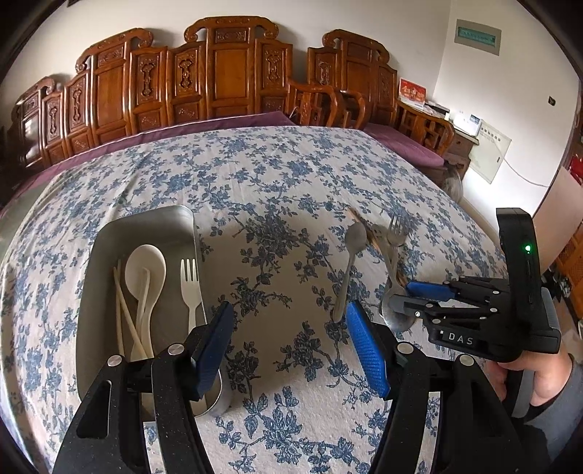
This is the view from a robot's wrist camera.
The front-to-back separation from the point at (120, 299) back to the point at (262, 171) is 21.5 cm.
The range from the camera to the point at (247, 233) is 28.1 cm.
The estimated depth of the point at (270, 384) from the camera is 16.3 cm.
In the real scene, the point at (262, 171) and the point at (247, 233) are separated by 17.0 cm, point to point.
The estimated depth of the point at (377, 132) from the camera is 104.5 cm.
